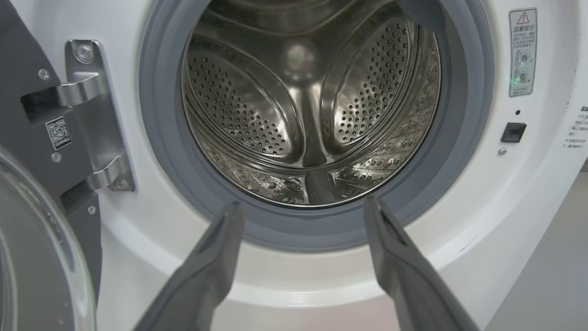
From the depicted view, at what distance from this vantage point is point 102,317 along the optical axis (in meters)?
0.36

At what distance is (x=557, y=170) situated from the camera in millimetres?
291

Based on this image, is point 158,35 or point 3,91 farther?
point 158,35

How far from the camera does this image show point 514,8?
0.22 meters

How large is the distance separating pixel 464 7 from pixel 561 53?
10.7 cm

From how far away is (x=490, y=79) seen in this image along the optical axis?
9.87 inches

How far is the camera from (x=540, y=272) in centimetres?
69.0

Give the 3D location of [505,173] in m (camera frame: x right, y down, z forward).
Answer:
(0.226, 0.009, 0.308)

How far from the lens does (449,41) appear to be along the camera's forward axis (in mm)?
249

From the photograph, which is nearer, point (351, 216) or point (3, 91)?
point (3, 91)

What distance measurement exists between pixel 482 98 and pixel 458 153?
59 mm

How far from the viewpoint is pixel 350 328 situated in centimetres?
41.0

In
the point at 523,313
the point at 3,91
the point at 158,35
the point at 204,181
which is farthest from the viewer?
the point at 523,313

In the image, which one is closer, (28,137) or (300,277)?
(28,137)

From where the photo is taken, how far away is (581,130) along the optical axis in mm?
268

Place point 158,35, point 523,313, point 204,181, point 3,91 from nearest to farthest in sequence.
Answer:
1. point 3,91
2. point 158,35
3. point 204,181
4. point 523,313

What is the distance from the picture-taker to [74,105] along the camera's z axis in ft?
0.71

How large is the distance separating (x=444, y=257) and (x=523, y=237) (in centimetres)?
9.6

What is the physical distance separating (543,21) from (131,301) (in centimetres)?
48.8

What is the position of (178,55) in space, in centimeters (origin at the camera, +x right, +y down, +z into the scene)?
(-8.7, -8.3, 22.8)

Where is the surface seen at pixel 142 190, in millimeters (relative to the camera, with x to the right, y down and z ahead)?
(-140, 23, 287)

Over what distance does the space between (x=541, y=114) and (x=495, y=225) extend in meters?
0.13

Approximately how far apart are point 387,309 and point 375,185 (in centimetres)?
16.5
